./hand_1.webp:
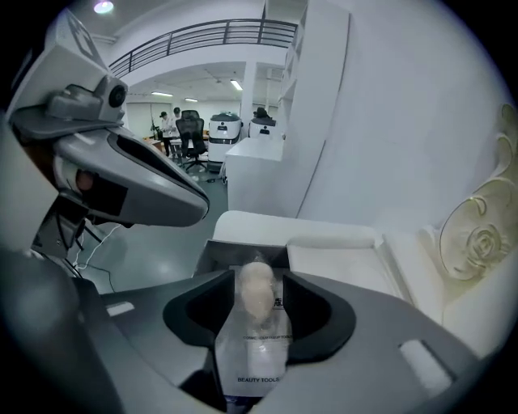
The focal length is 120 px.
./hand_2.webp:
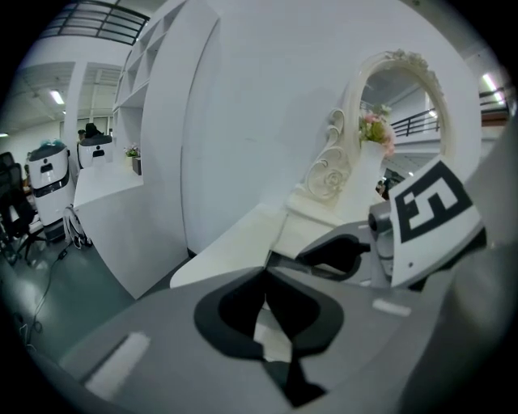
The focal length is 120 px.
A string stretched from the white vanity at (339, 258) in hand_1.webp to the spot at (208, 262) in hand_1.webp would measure 0.5 ft.
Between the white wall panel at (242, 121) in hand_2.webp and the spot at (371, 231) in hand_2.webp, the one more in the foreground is the spot at (371, 231) in hand_2.webp.
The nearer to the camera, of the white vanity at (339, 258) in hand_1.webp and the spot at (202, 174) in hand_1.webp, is the white vanity at (339, 258) in hand_1.webp.
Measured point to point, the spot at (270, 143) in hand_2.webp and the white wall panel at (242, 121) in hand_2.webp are 0.5 ft apart.
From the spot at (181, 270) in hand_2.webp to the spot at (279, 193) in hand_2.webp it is 1.4 ft.
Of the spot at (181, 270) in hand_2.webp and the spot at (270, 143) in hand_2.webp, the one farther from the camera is the spot at (270, 143) in hand_2.webp.
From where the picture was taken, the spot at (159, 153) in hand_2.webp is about 1.6 ft away.
